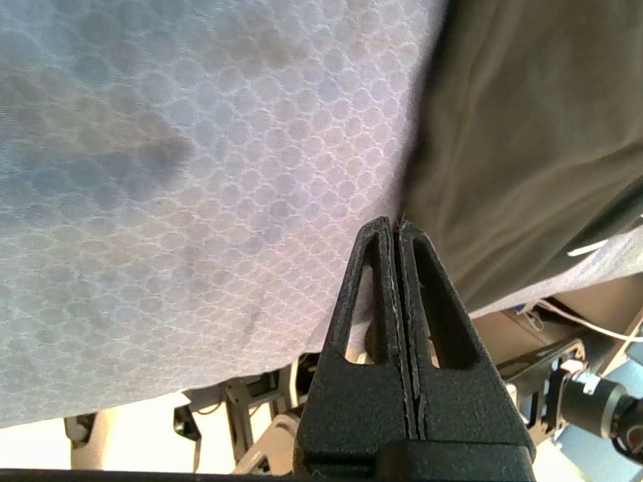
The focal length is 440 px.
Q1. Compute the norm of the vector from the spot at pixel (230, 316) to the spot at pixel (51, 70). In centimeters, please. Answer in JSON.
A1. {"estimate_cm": 9.8}

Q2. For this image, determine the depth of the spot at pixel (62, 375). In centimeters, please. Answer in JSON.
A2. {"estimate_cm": 15.4}

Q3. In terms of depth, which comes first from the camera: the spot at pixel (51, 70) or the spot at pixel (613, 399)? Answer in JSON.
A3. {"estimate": "spot at pixel (51, 70)"}

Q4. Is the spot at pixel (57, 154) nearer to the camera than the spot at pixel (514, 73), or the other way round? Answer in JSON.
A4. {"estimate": "spot at pixel (57, 154)"}

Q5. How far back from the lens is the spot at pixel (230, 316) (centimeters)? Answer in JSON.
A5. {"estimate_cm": 16.7}

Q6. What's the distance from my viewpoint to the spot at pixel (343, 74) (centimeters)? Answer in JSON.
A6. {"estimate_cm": 13.4}

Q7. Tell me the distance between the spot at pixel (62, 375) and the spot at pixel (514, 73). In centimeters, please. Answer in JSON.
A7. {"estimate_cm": 19.8}

